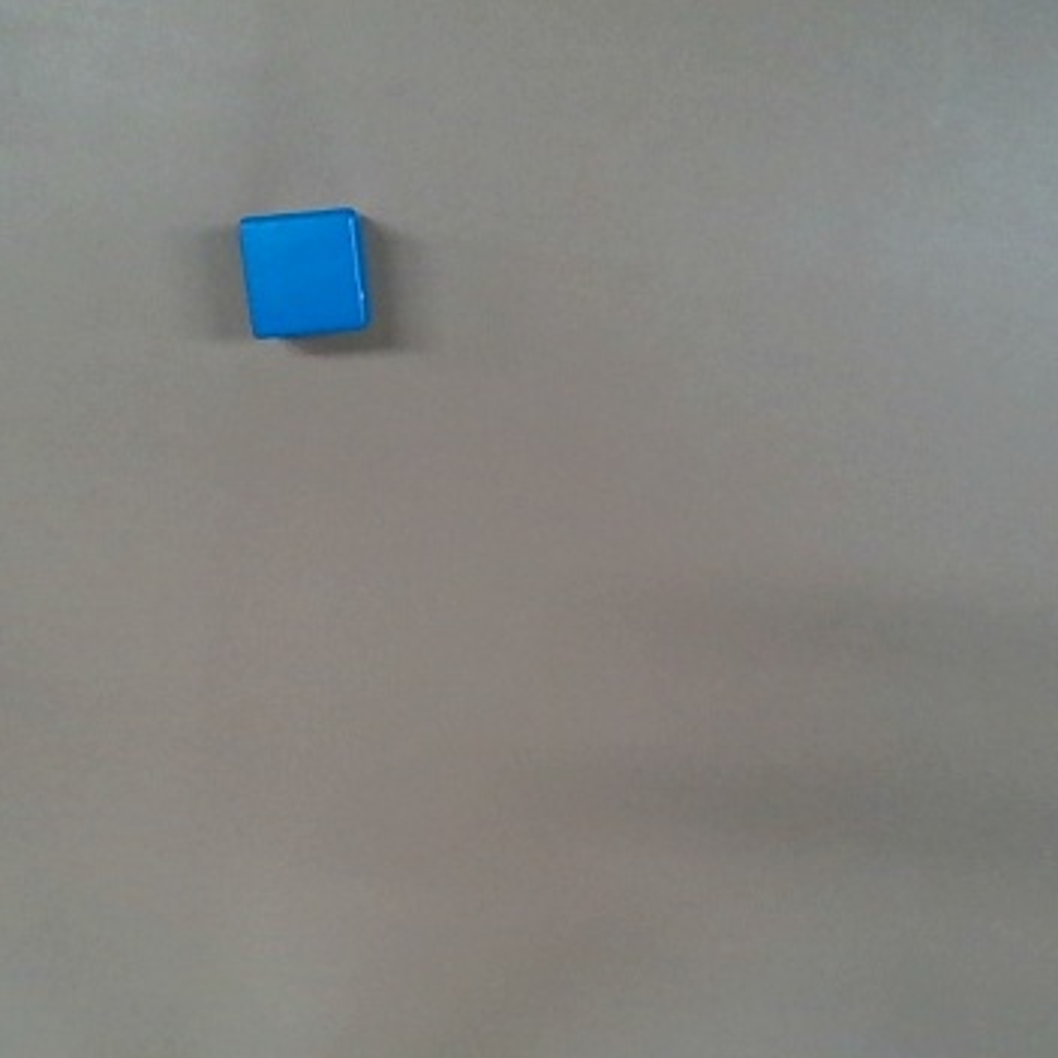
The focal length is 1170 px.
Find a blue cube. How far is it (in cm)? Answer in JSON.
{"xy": [302, 259], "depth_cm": 48.4}
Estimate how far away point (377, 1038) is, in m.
0.683
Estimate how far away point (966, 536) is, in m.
0.583
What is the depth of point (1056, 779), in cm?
62.9
